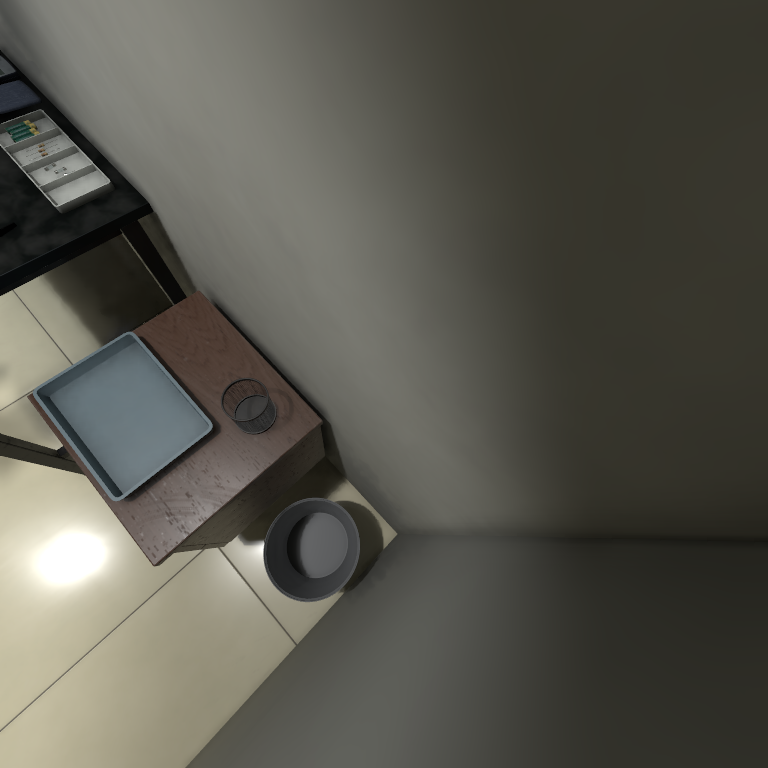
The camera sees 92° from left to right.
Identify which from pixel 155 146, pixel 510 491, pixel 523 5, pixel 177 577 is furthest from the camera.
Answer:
pixel 177 577

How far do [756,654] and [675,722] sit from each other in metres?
0.04

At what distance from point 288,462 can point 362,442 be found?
0.26 m

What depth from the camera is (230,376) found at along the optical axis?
30.32 inches

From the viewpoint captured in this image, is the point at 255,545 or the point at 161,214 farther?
the point at 255,545

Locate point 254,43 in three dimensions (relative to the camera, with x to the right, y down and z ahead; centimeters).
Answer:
(-7.2, -18.8, 20.5)

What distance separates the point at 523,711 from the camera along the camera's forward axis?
20.6 cm

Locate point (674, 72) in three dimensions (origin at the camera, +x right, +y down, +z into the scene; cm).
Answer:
(7.6, -8.1, 9.6)

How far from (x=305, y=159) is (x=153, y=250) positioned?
2.337ft

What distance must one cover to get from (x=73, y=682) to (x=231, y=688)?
1.351 feet

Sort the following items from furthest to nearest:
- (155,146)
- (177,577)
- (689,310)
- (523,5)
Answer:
(177,577), (155,146), (689,310), (523,5)

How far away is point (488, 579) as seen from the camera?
0.38 metres

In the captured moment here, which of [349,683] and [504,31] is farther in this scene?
[349,683]

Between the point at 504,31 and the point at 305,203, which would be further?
the point at 305,203

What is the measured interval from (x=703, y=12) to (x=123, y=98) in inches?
21.74

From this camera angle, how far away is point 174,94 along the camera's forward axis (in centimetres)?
31.8

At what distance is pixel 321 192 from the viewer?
0.25 meters

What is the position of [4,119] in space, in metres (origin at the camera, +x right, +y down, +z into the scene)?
(-0.729, -0.508, 0.711)

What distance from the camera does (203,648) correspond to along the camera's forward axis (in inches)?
41.22

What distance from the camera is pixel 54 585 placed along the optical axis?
3.483 feet

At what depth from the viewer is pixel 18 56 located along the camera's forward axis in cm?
69.7

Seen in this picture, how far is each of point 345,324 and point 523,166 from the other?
0.823 ft

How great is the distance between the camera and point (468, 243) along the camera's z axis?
185mm
